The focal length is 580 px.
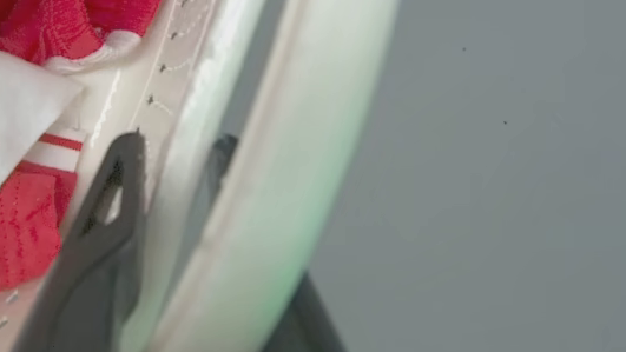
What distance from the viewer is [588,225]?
0.481m

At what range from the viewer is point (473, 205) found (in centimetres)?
46.2

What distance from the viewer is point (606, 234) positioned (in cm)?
48.3

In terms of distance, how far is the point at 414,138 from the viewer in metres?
0.453

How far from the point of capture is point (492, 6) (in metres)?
0.469

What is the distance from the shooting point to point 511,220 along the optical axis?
0.468 metres

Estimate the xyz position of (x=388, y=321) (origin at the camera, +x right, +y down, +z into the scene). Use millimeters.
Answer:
(48, 101, 443)

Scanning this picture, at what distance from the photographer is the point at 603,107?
19.08 inches

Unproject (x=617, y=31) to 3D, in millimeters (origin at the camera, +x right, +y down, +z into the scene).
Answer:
(222, -110, 488)

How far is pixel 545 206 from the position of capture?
0.474 meters

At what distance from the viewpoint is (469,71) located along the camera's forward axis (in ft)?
1.523
